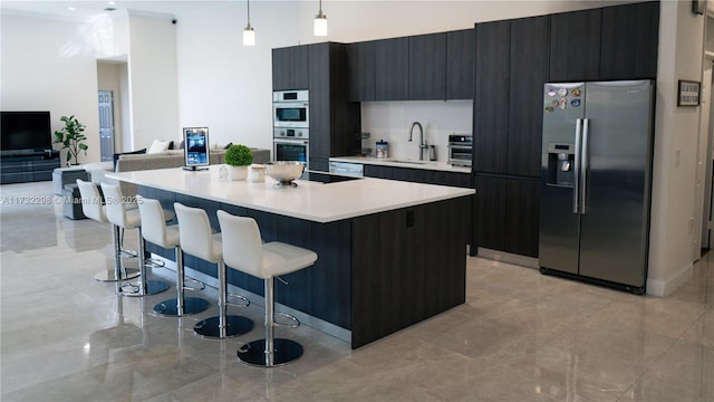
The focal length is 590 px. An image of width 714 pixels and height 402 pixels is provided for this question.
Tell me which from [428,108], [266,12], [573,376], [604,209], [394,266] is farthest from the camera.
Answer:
[266,12]

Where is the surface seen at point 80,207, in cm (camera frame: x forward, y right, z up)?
(809, -375, -8)

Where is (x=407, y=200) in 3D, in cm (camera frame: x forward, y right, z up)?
(399, 34, 0)

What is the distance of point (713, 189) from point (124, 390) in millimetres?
6029

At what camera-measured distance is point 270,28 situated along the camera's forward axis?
9484 mm

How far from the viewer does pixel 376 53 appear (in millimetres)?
7051

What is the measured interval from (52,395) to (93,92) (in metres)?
11.3

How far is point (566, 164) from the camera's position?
16.9ft

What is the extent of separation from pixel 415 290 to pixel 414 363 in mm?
714

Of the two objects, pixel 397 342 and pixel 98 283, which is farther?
pixel 98 283

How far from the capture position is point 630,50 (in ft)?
15.7

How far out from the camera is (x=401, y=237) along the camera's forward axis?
401 centimetres

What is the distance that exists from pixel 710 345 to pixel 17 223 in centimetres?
790

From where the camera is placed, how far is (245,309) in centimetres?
458

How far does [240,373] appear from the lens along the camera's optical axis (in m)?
3.44

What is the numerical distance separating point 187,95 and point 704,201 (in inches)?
368

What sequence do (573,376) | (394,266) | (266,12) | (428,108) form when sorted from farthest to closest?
(266,12), (428,108), (394,266), (573,376)

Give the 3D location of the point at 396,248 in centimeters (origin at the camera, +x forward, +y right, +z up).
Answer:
(399, 27, -32)

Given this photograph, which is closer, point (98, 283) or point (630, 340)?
point (630, 340)

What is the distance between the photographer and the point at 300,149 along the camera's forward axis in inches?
315

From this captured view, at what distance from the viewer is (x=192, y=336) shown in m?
4.00

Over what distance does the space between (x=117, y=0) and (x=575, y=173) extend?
28.5 feet

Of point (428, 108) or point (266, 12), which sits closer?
point (428, 108)
